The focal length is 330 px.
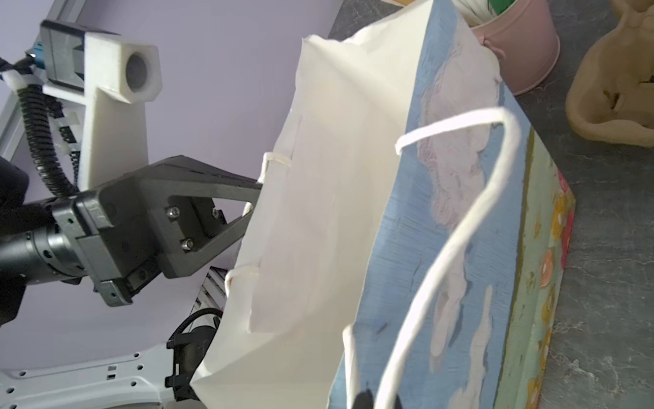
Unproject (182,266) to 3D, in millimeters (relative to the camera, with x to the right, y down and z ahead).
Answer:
(-93, 39, 233)

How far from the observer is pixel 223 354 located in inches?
7.11

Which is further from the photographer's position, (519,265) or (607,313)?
(607,313)

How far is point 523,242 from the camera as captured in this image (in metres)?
0.201

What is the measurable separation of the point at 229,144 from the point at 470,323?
0.726 metres

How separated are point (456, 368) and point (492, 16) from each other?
368 mm

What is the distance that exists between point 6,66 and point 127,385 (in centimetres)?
36.6

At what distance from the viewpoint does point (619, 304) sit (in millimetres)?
252

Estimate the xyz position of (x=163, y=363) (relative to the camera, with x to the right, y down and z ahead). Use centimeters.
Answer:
(-20.4, 19.1, 44.8)

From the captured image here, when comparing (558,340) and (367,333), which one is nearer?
(367,333)

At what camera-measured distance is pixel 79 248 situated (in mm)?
205

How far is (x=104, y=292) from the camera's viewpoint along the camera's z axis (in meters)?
0.213

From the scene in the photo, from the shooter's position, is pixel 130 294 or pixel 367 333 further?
pixel 130 294

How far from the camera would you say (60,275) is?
0.839ft

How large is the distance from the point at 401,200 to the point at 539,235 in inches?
7.06

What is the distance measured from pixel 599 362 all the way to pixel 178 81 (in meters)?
0.784

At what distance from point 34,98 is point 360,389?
0.234 meters

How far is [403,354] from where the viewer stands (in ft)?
0.284

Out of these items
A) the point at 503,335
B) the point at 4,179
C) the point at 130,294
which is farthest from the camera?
the point at 4,179

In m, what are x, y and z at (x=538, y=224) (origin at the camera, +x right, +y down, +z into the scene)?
(0.154, 0.014, 0.222)

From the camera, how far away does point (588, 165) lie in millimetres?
304

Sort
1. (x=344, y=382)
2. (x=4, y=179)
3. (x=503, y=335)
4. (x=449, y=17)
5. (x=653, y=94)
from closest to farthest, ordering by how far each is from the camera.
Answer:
1. (x=344, y=382)
2. (x=449, y=17)
3. (x=503, y=335)
4. (x=4, y=179)
5. (x=653, y=94)

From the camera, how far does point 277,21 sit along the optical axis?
78.7 cm
